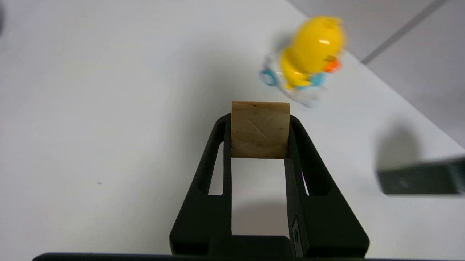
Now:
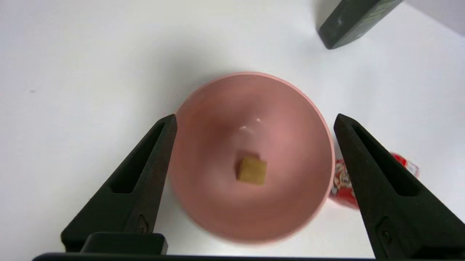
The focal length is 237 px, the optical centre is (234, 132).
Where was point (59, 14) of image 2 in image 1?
[142, 109]
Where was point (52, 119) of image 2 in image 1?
[108, 216]
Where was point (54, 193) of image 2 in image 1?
out of view
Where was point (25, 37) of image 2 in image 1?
[107, 128]
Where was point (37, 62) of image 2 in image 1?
[111, 154]
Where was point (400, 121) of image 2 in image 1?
out of view
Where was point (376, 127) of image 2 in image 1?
out of view
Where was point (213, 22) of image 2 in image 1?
hidden
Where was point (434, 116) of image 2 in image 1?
out of view
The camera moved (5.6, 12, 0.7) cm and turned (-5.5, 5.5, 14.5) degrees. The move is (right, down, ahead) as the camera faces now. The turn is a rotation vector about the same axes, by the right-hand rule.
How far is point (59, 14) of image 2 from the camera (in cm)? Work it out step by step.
Match in image 1: (142, 109)
Lens distortion: small
Without the rotation = (142, 109) rotated by (5.5, -5.5, -14.5) degrees = (108, 113)
Parallax in y = 113 - 14 = 99 px
Pixels from centre = 113 - 132 = -19 px
Depth = (focal length * move down - pixels from centre * move ahead) / parallax = (237 * 12 - (-19) * 0.7) / 99 = (2844 - (-13.3)) / 99 = 2857.3 / 99 = 28.9 cm
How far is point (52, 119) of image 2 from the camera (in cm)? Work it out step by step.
Match in image 1: (108, 216)
Lens distortion: small
Without the rotation = (108, 216) rotated by (5.5, -5.5, -14.5) degrees = (106, 227)
Parallax in y = 227 - 119 = 108 px
Pixels from centre = 227 - 132 = 95 px
Depth = (focal length * move down - pixels from centre * move ahead) / parallax = (237 * 12 - 95 * 0.7) / 108 = (2844 - 66.5) / 108 = 2777.5 / 108 = 25.7 cm
